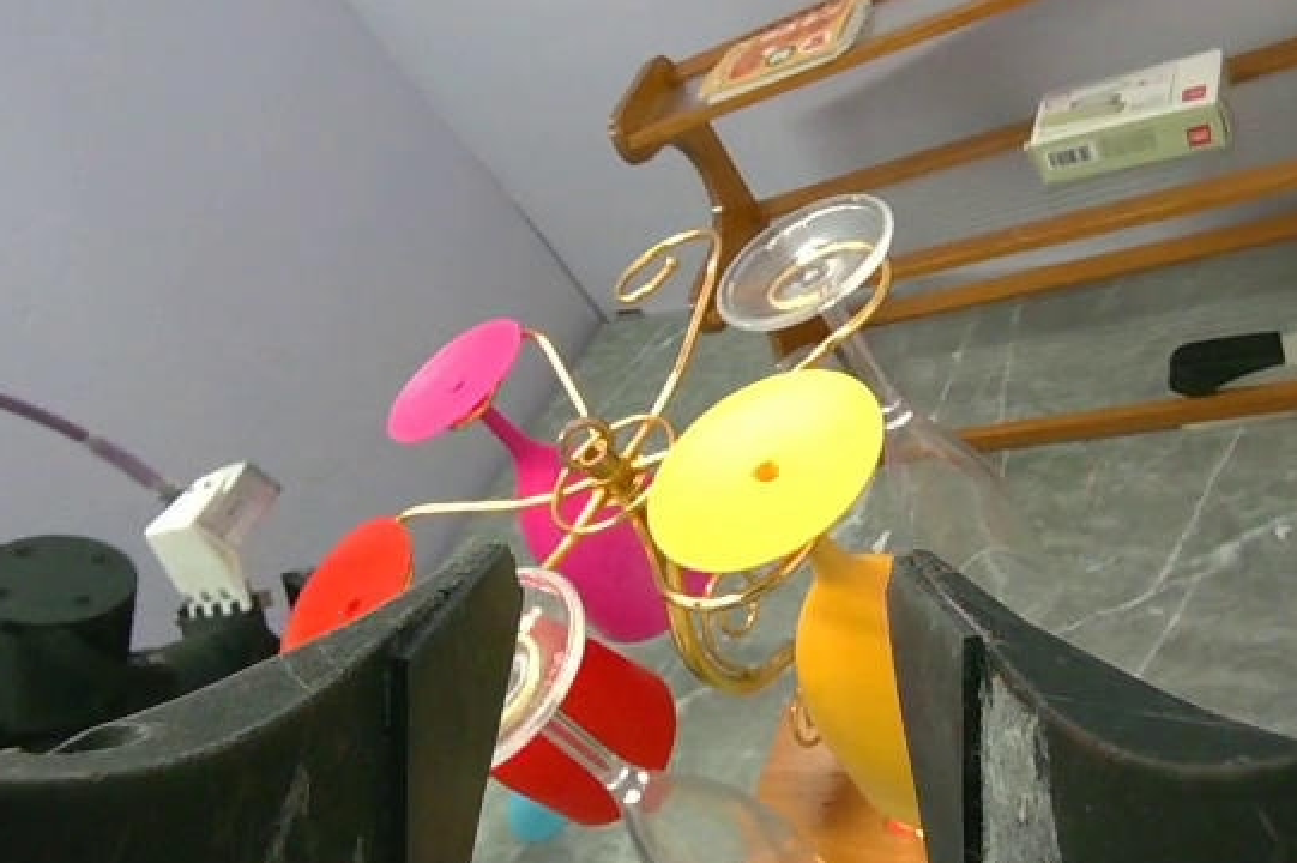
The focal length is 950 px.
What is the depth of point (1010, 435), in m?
0.687
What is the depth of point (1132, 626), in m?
0.557
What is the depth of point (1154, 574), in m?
0.574
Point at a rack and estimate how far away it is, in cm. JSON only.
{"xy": [660, 116], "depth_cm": 68.0}
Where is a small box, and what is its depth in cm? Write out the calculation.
Pixel: (1161, 111)
Opposite edges: (1029, 139), (1222, 98)
Size in the image = √((1222 − 1029)² + (139 − 98)²) = 197 px
Physical size ≈ 11.2 cm
Distance = focal length × physical size / size in the image = 950 × 11.2 / 197 = 54.0 cm
